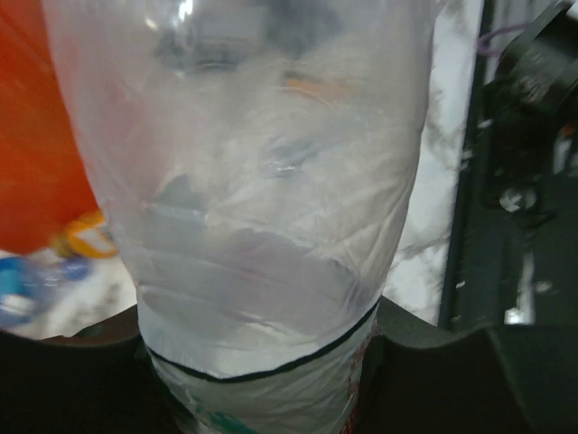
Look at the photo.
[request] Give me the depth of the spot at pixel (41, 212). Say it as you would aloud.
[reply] forty-four centimetres
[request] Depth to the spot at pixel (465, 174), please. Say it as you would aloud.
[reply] forty-two centimetres
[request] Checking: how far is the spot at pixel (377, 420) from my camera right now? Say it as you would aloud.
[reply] six centimetres
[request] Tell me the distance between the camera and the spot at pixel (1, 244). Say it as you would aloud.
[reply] forty-six centimetres
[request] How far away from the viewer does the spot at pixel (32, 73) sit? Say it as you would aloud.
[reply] thirty-one centimetres
